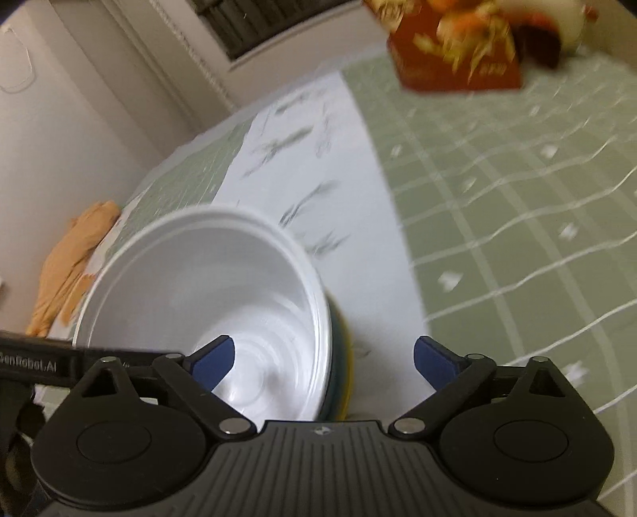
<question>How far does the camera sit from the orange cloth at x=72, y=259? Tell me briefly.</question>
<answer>The depth of the orange cloth at x=72, y=259 is 88.9 centimetres.</answer>
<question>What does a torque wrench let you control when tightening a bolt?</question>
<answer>It lets you control how much turning force is applied to the bolt.</answer>
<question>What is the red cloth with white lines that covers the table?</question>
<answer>The cloth with white lines is green, not red.</answer>
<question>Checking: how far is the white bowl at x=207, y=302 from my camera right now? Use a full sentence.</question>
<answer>The image puts the white bowl at x=207, y=302 at a depth of 16.0 centimetres.</answer>
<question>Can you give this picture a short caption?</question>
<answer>A robot gripper reaches toward stacked bowls on a table with a green checked cloth.</answer>
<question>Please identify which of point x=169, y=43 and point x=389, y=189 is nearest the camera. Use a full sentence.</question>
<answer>Looking at point x=169, y=43 and point x=389, y=189, the camera sits closer to point x=389, y=189.</answer>
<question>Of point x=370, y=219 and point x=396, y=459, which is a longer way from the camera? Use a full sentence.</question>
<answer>Looking at point x=370, y=219 and point x=396, y=459, the one further back is point x=370, y=219.</answer>
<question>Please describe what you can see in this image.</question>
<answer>Past my black gripper with blue pads, a white bowl sits on top of other bowls on a table covered with a green checked cloth and a pale runner, with a bunched orange cloth on the left and a brown and gold package at the far end.</answer>
